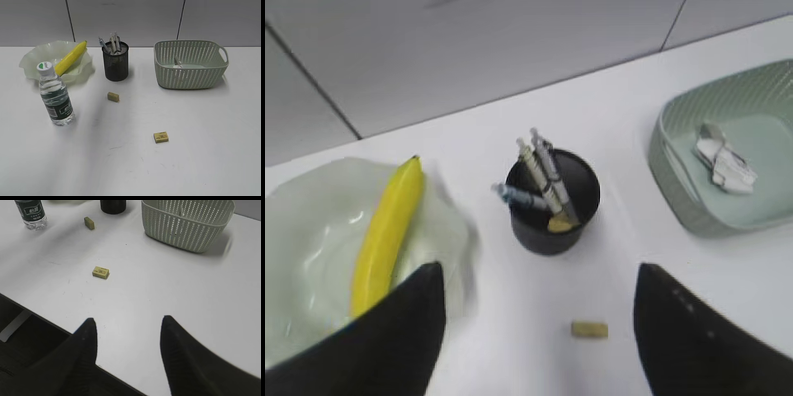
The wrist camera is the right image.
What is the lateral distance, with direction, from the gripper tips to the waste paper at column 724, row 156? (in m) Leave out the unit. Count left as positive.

-0.206

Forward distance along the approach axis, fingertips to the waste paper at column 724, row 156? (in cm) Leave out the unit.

32.5

